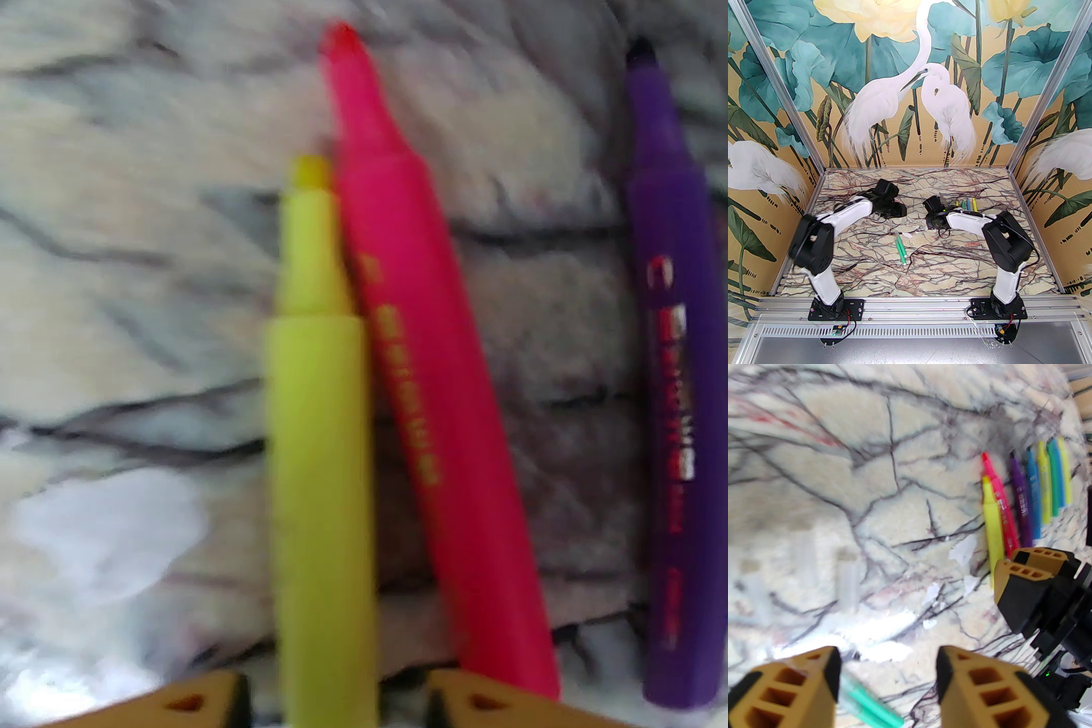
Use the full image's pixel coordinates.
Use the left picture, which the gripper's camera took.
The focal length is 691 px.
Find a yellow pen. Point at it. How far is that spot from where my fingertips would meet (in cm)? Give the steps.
Where the fingertips would meet: pixel (356, 648), depth ≈ 9.0 cm
Yellow pen: pixel (318, 443), depth ≈ 9.7 cm
Forward = object depth − fingertip depth = 9.7 − 9.0 = 0.7 cm
Right of the fingertips ≈ -0.5 cm
Down from the fingertips ≈ -2.9 cm
Distance = √(forward² + right² + down²) = √(0.7² + (-0.5)² + (-2.9)²) = 3.0 cm
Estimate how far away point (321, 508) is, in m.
0.097
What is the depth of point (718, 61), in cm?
11.3
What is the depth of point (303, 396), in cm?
9.8
